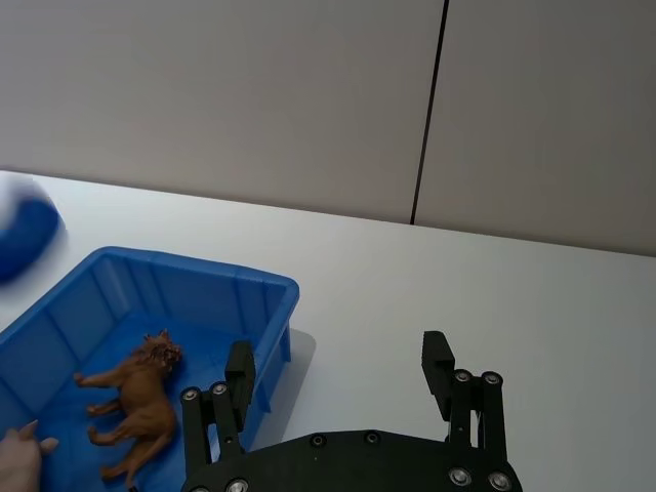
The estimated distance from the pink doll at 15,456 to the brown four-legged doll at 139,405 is 71mm.
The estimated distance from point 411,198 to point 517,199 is 115mm.
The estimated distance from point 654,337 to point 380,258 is 254mm.
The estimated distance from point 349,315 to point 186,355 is 145mm.
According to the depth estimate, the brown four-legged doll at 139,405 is 274mm from the camera.
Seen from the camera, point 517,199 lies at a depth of 445mm.
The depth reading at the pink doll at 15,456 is 243mm.
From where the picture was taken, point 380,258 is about 435mm away.
